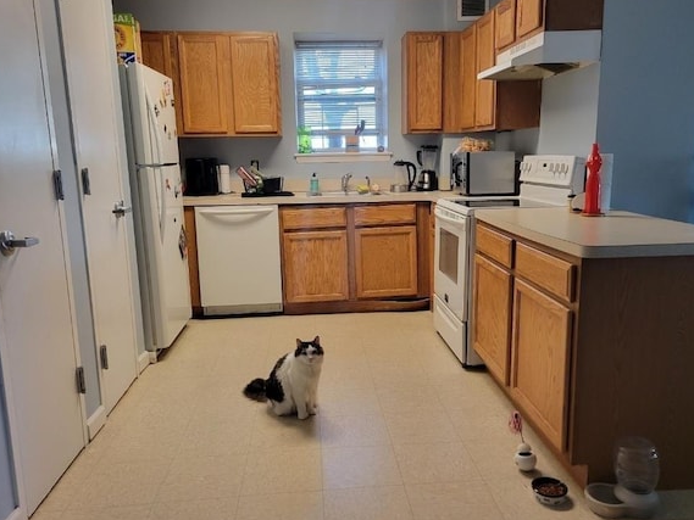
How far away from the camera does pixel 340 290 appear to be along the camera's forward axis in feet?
13.2

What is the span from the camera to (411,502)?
183cm

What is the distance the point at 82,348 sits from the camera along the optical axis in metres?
2.24

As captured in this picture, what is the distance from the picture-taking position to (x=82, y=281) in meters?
2.27

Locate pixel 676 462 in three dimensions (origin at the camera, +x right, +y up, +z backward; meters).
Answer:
(1.14, -0.70, -1.82)

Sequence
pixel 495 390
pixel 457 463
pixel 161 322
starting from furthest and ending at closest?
pixel 161 322
pixel 495 390
pixel 457 463

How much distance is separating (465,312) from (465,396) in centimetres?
50

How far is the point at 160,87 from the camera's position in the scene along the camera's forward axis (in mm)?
3185

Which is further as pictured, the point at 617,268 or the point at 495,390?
the point at 495,390

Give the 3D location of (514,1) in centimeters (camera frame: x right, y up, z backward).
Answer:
(98, 151, -304)

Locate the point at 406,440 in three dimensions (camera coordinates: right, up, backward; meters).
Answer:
(0.25, -0.76, -2.23)

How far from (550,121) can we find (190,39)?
2.63 metres

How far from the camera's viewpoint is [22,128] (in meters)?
1.82

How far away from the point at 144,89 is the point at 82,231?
103 centimetres

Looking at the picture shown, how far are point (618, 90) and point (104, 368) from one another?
2944 mm

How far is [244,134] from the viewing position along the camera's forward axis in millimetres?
4074

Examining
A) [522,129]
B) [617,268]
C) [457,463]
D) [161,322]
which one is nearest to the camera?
[617,268]

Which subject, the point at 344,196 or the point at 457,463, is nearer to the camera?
the point at 457,463

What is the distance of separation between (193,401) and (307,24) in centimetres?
309

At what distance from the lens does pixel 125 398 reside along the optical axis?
8.77 feet

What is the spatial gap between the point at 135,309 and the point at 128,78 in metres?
1.27

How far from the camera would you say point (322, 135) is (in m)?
4.54

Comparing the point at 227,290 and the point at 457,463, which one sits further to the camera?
the point at 227,290
